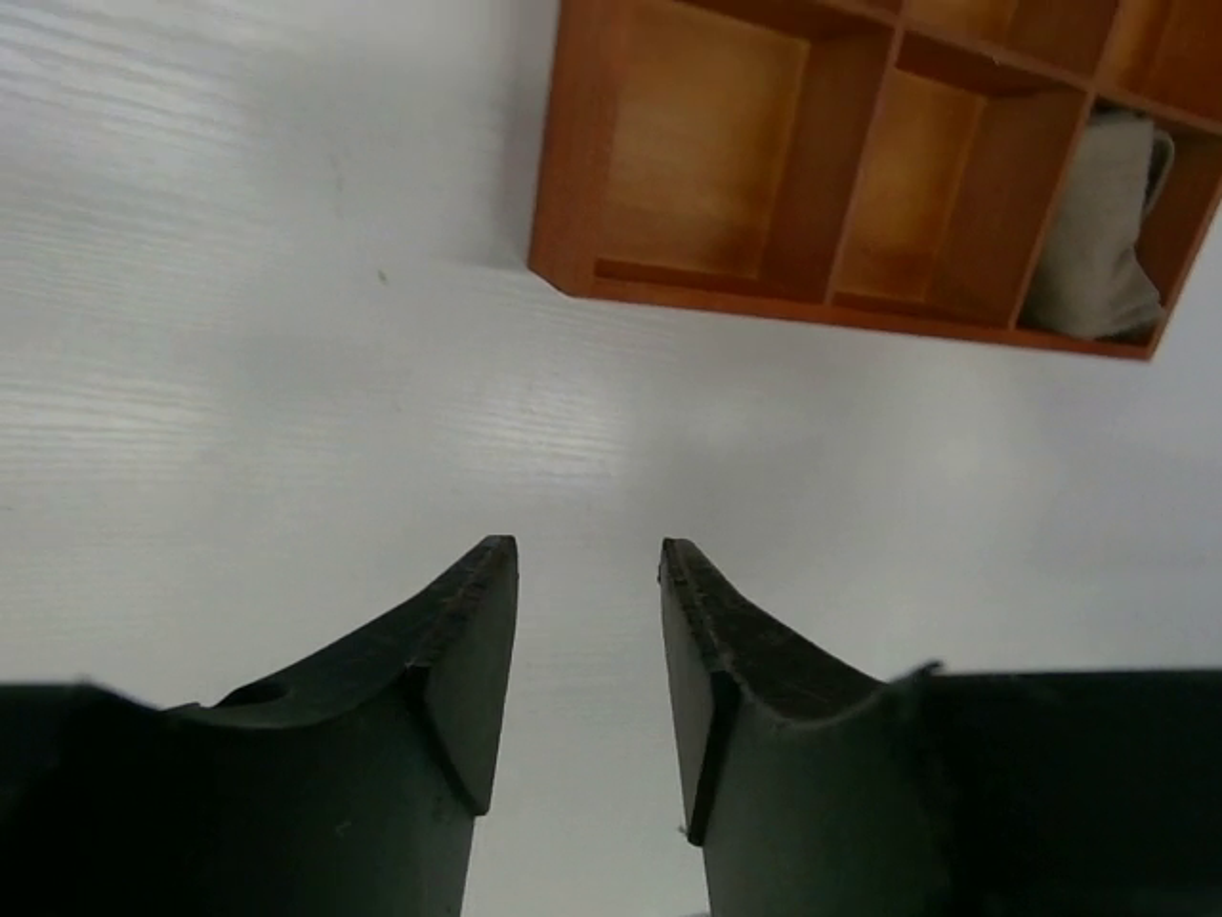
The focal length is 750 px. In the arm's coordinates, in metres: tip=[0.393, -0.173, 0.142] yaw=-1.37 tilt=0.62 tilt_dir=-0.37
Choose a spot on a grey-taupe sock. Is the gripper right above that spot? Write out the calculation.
Grey-taupe sock: pixel (1104, 220)
Where the gripper would land: (469, 391)
Error right in the picture ≈ 0.227 m
Error up in the picture ≈ 0.054 m
Picture right, in the arm's axes = (cos(yaw), sin(yaw)) = (cos(-1.37), sin(-1.37)) = (0.199, -0.980)
Picture up, in the arm's axes = (-sin(yaw), cos(yaw)) = (0.980, 0.199)
Move = error right × picture right + error up × picture up = 0.227 × (0.199, -0.980) + 0.054 × (0.980, 0.199) = (0.098, -0.212) m
New position = tip + move = (0.393, -0.173) + (0.098, -0.212) = (0.491, -0.385) m
Distance to move = √(0.098² + (-0.212)²) = 0.234 m
Lined up (within 0.02 m)? 0.234 ≥ 0.02, so no
